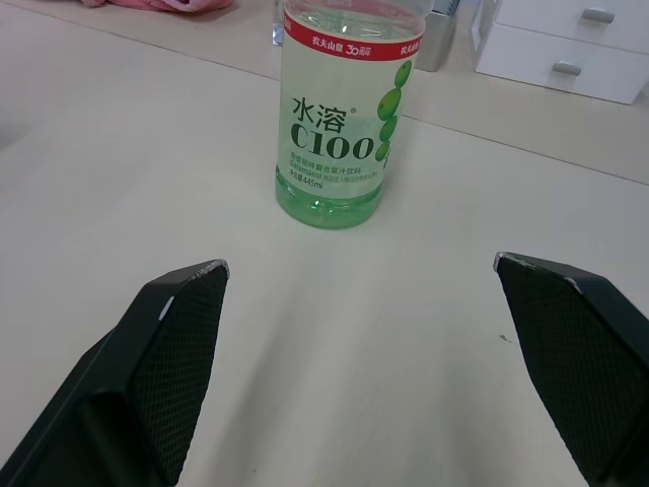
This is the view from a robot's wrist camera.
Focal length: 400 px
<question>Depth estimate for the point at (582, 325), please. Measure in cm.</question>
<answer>7.0 cm</answer>
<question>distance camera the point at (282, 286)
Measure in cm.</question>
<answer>19.3 cm</answer>
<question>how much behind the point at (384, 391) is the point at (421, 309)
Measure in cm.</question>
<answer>3.0 cm</answer>
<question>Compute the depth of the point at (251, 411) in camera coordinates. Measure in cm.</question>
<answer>14.9 cm</answer>
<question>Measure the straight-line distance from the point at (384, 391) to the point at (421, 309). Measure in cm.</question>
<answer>4.7 cm</answer>
